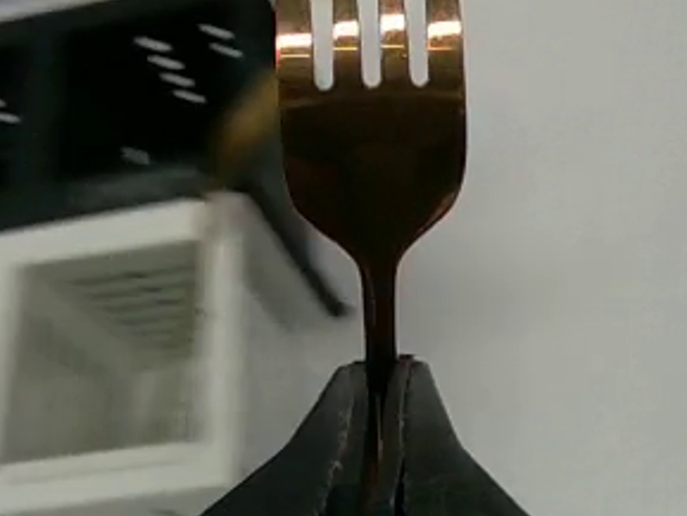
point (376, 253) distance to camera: 129 millimetres
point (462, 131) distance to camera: 128 millimetres
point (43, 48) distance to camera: 392 millimetres
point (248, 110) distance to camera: 309 millimetres
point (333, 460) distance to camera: 101 millimetres
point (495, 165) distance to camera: 464 millimetres
